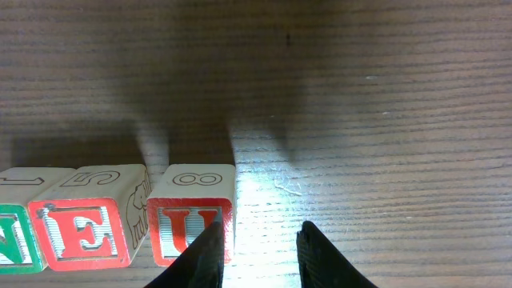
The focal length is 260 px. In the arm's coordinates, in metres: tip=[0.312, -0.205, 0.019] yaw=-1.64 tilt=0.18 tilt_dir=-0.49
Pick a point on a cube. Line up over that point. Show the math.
Cube: pixel (193, 198)
Where the gripper would land: (251, 196)
Error right in the image ~ -0.022 m
Error up in the image ~ 0.016 m
Image right, in the arm's axes = (cos(yaw), sin(yaw)) = (cos(-1.64), sin(-1.64)) = (-0.069, -0.998)
Image up, in the arm's axes = (-sin(yaw), cos(yaw)) = (0.998, -0.069)
Move = error right * image right + error up * image up = -0.022 * (-0.069, -0.998) + 0.016 * (0.998, -0.069) = (0.017, 0.021) m
New position = tip + move = (0.312, -0.205) + (0.017, 0.021) = (0.329, -0.184) m
Distance to move = sqrt(0.017**2 + 0.021**2) = 0.027 m
Lined up already (within 0.02 m)? 0.027 >= 0.02, so no
